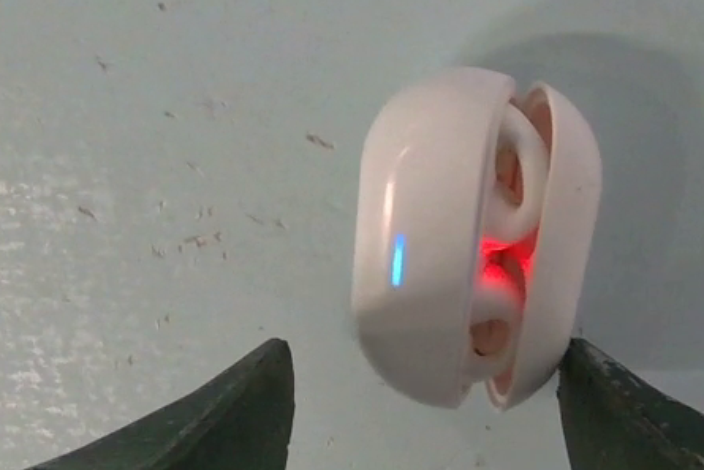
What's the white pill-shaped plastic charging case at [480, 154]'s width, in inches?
1.6
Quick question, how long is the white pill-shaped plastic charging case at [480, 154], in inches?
2.4
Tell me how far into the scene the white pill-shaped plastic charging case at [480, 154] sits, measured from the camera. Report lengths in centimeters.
11.0
